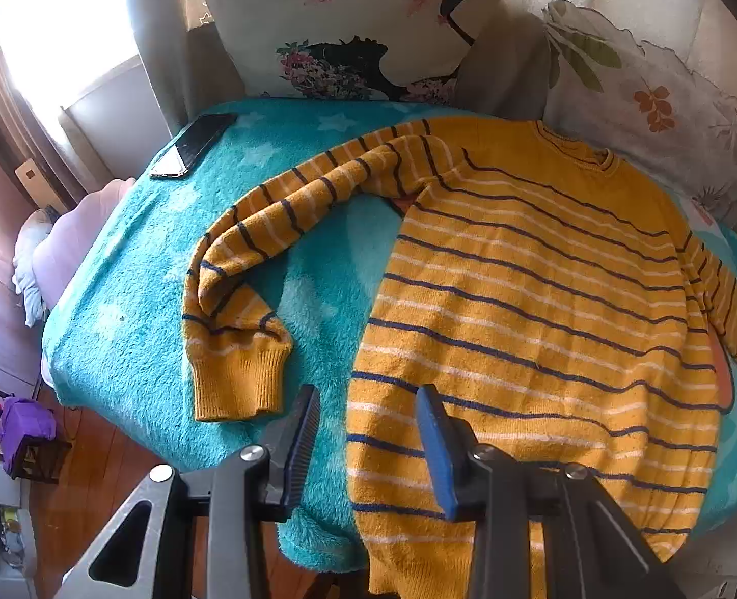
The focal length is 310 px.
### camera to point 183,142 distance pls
376 millimeters

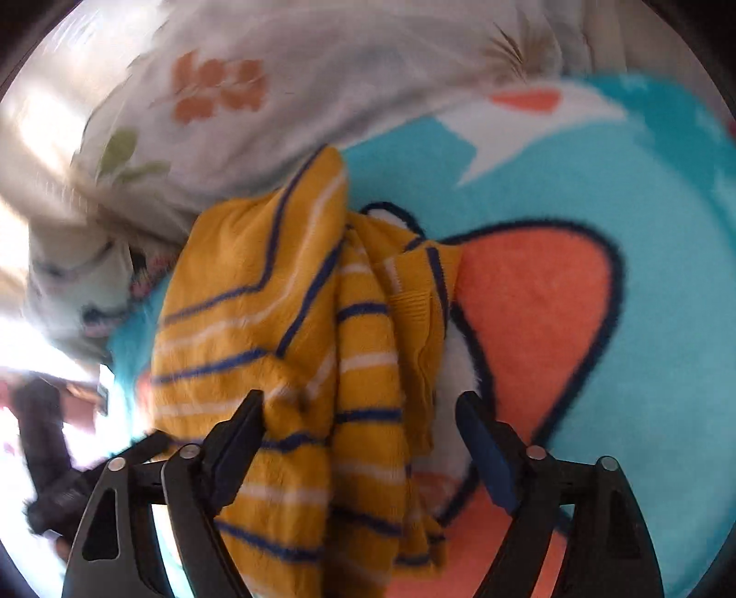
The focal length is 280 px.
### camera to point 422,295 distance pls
120 millimeters

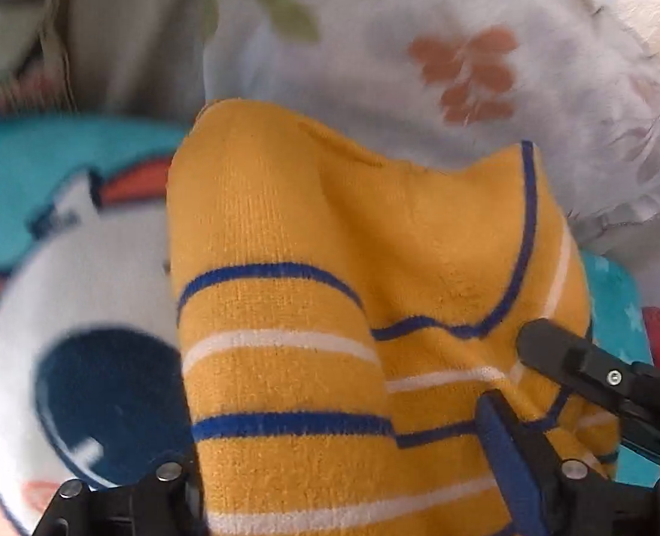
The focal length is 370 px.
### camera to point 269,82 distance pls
220 millimeters

